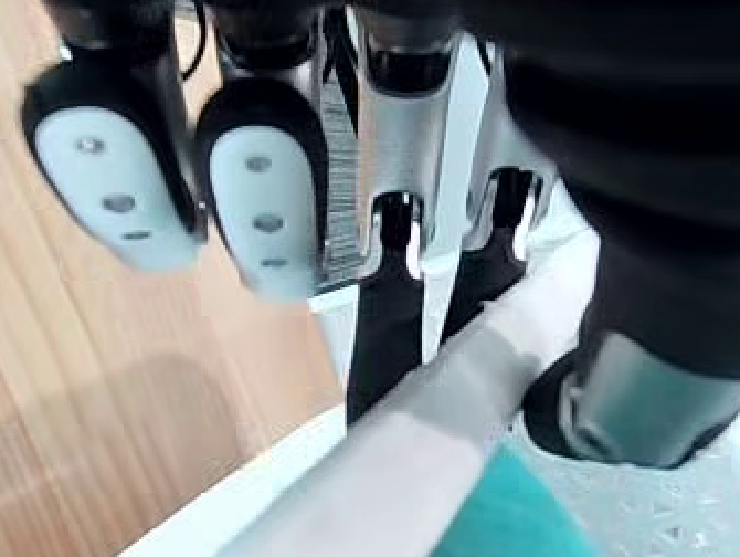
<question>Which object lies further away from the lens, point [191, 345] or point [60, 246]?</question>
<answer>point [191, 345]</answer>
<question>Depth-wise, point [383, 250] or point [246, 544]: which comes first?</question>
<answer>point [246, 544]</answer>
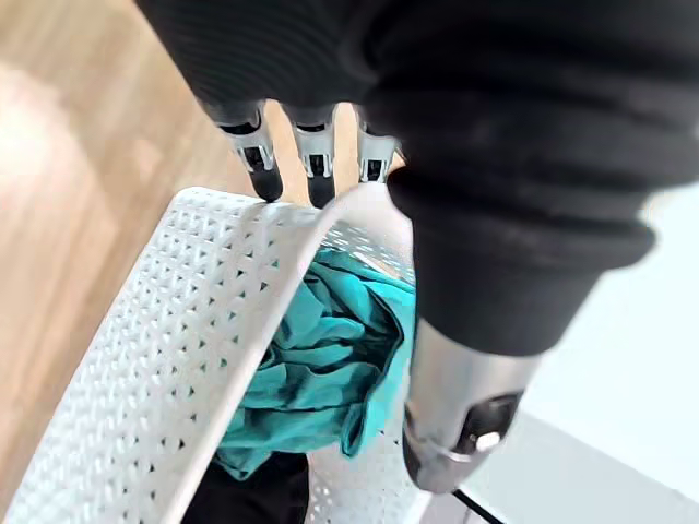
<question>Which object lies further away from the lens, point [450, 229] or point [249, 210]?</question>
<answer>point [249, 210]</answer>
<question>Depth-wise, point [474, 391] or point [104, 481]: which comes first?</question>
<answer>point [474, 391]</answer>
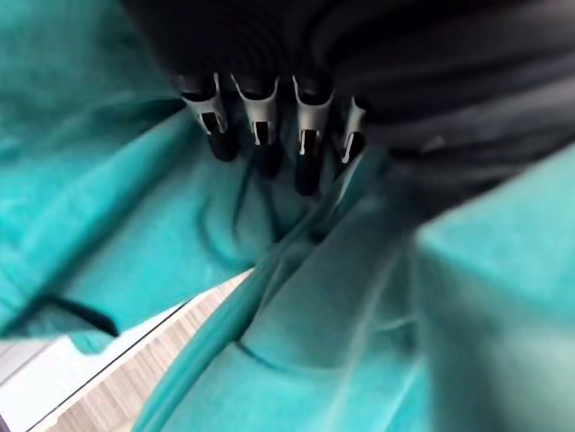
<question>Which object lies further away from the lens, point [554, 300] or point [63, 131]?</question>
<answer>point [63, 131]</answer>
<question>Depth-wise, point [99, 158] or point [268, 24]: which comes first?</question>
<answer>point [268, 24]</answer>
